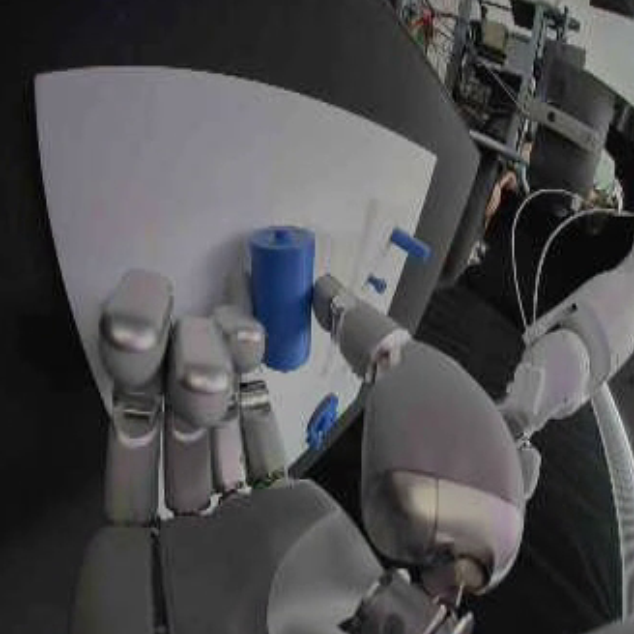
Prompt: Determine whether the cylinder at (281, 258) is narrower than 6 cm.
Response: yes

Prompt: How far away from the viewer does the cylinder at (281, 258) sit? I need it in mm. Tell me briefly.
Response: The cylinder at (281, 258) sits 123 mm from the camera.

